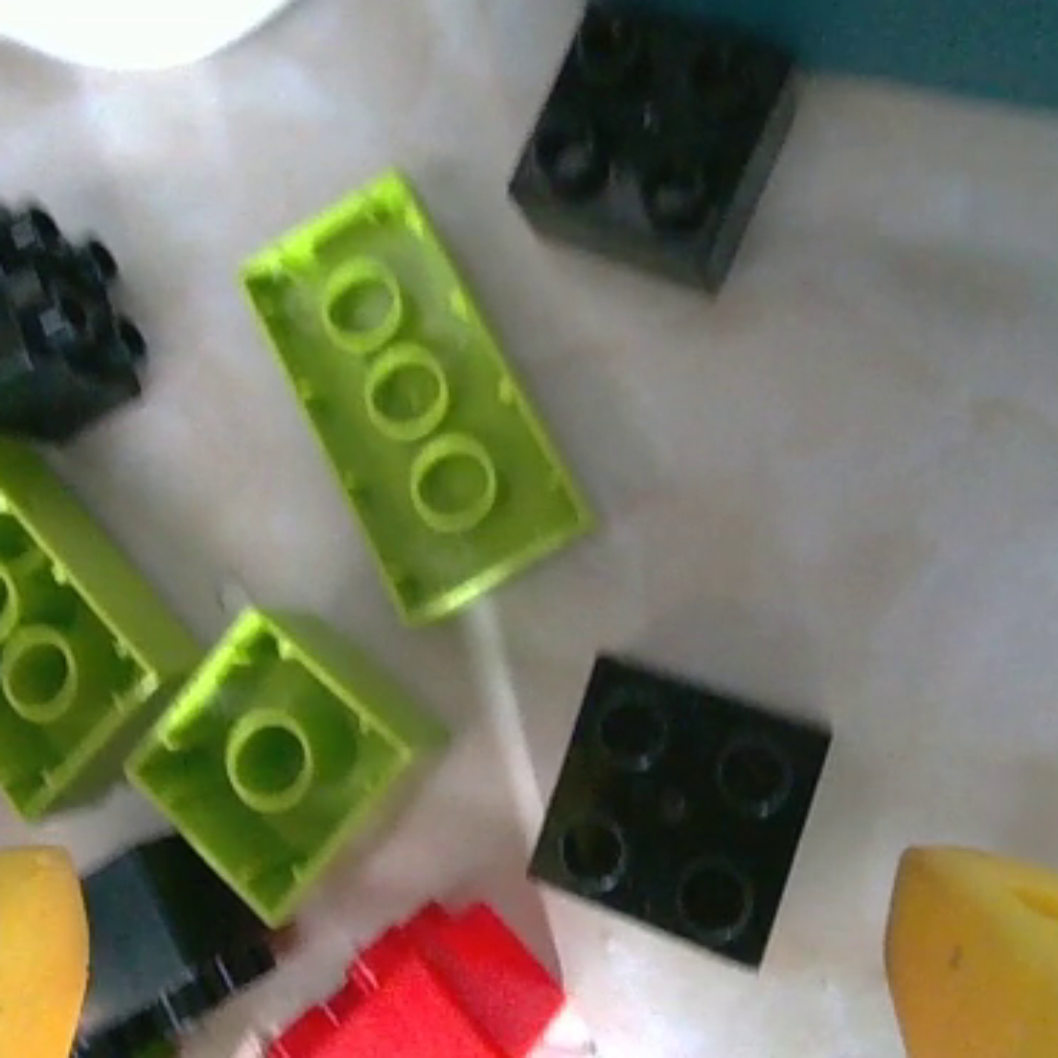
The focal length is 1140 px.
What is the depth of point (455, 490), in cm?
16.8
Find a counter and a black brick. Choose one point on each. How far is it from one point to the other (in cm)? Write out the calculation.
Counter: at (1056, 524), depth ≈ 15.5 cm
Black brick: at (682, 806), depth ≈ 14.4 cm
Gap across the image ≈ 6.4 cm
Depth gap = 15.5 − 14.4 = 1.1 cm
Total distance = √(gap across the image² + depth gap²) = √(6.4² + 1.1²) = 6.5 cm
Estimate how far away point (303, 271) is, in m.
0.181
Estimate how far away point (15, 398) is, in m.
0.175
